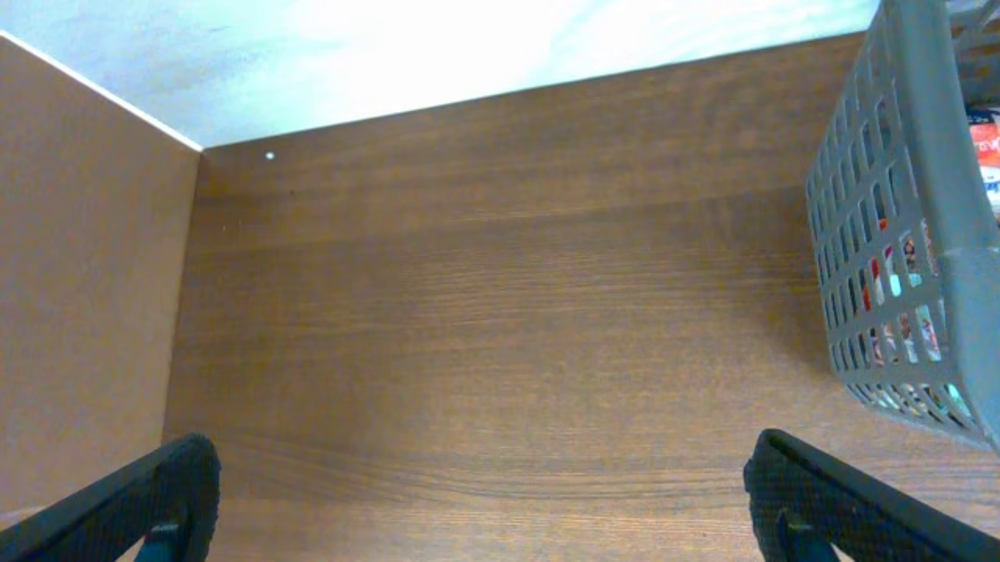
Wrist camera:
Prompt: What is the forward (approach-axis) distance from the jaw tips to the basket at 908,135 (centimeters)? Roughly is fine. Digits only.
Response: 14

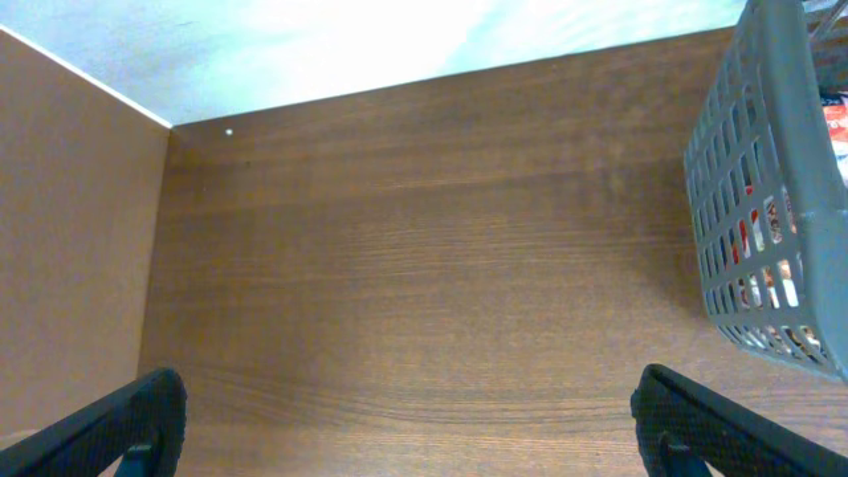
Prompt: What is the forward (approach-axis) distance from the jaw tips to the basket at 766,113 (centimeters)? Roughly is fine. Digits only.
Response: 14

